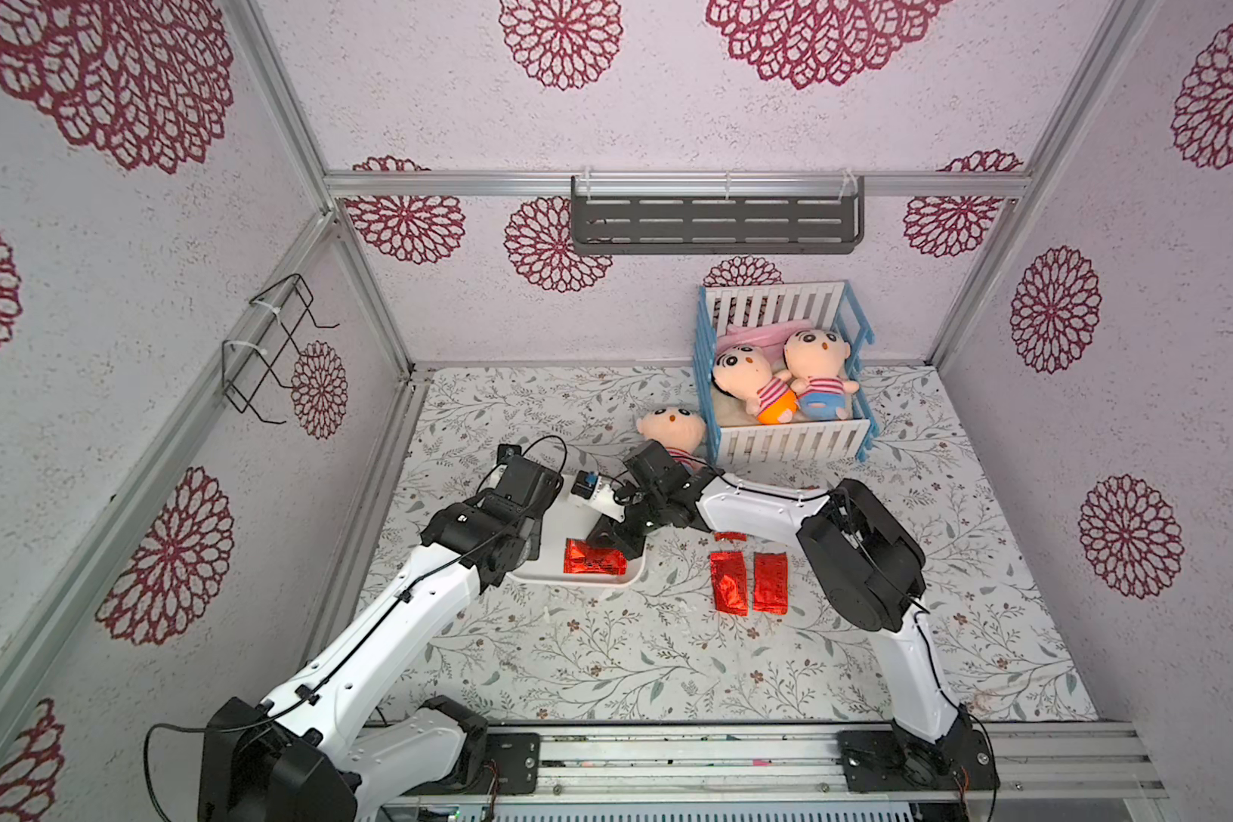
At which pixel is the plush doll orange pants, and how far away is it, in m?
(741, 372), 1.041 m
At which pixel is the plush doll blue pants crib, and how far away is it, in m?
(819, 356), 1.027 m
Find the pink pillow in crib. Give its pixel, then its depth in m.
(769, 338), 1.136 m
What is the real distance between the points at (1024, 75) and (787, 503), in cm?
77.4
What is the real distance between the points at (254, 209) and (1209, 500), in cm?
131.1
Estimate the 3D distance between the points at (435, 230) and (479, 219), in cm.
8.9
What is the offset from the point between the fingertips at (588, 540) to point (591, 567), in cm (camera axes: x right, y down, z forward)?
0.7, 4.0, -1.8
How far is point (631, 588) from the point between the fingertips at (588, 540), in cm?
10.4
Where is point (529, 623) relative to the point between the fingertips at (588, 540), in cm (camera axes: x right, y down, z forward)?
-8.8, 12.1, -4.1
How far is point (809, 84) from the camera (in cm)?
85.4
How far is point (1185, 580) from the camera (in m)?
0.710
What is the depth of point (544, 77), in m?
0.842
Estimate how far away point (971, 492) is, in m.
1.036
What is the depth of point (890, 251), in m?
1.091
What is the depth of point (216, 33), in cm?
73.5
